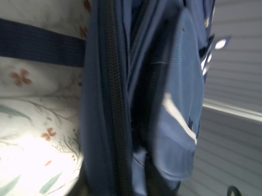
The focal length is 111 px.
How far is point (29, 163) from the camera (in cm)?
11.6
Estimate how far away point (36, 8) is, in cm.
9.1
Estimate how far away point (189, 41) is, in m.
0.111
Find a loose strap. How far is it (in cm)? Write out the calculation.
Pixel: (21, 44)
Opposite edges: (17, 58), (25, 24)
Size in pixels = √((25 − 17)² + (58 − 24)²) = 35 px
Physical size ≈ 2.6 cm
Distance from the camera = focal length × physical size ÷ size in pixels = 111 × 2.6 ÷ 35 = 8.2 cm
